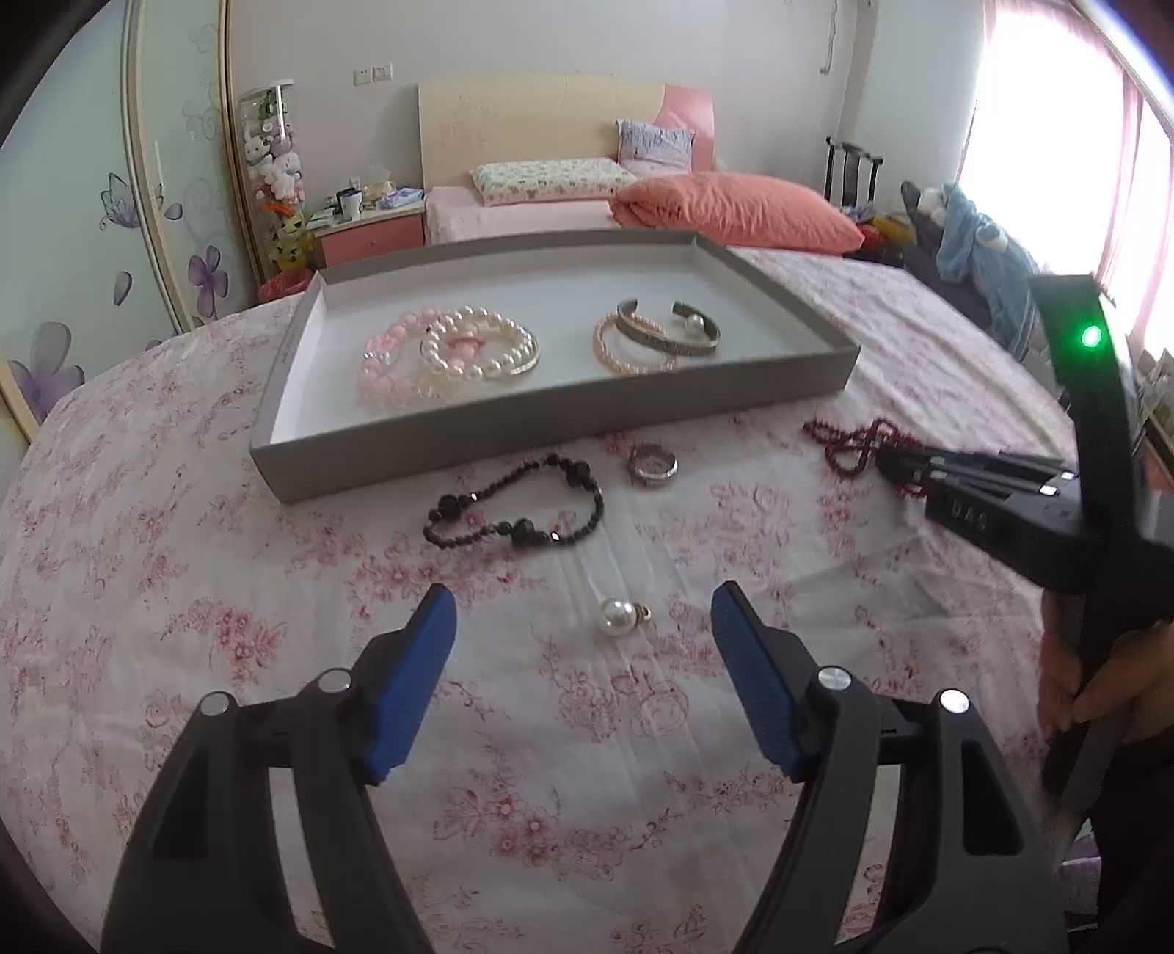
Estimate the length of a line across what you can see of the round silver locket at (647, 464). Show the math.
Actual span: about 2.4 cm
Opposite edges: (626, 464), (678, 464)
Apparent span = 678 - 626 = 52 px
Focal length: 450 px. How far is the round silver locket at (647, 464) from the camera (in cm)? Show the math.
Distance from the camera = focal length * actual span / apparent span = 450 * 2.4 / 52 = 20.8 cm
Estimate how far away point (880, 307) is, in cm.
37.7
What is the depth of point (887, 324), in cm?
34.6
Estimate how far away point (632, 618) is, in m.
0.150
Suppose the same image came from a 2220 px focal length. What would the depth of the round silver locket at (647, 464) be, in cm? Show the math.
Distance from the camera = focal length * actual span / apparent span = 2220 * 2.4 / 52 = 102.5 cm
